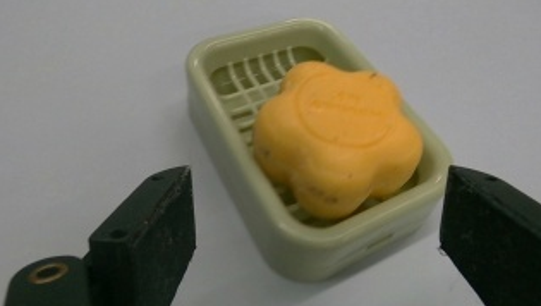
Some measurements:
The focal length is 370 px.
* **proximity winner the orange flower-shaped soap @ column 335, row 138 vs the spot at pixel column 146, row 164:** The orange flower-shaped soap @ column 335, row 138
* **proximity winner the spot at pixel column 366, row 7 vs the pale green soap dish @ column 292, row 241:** The pale green soap dish @ column 292, row 241
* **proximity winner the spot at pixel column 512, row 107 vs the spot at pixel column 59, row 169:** The spot at pixel column 59, row 169
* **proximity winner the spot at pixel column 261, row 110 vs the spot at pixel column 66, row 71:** The spot at pixel column 261, row 110
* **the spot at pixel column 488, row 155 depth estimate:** 20.0 centimetres
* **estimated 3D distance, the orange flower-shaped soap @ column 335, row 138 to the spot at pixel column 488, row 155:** 11.3 centimetres
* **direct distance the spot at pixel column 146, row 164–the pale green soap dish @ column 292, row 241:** 8.7 centimetres
